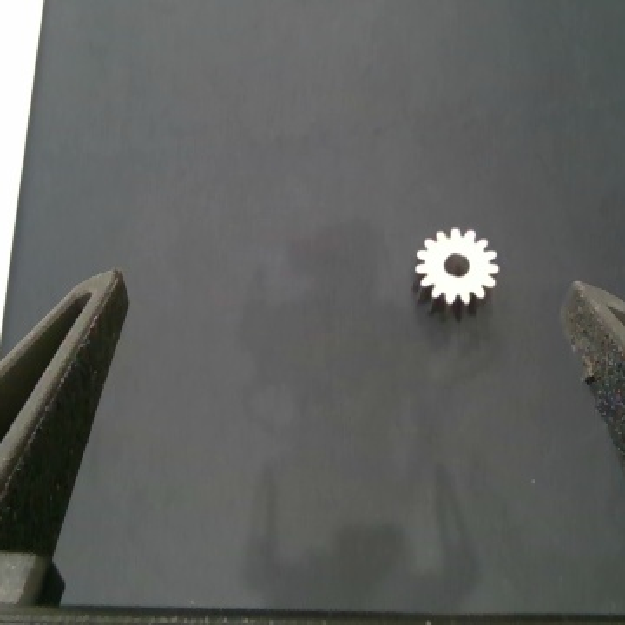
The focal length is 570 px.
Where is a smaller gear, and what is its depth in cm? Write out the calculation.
Position in the image: (459, 268)
Opposite edges: (415, 267), (499, 267)
Span in the image = 499 − 415 = 84 px
Actual span ≈ 5.1 cm
Distance = focal length × actual span / span in the image = 570 × 5.1 / 84 = 34.6 cm
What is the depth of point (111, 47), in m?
0.48
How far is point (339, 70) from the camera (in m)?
0.45
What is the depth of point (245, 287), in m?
0.40
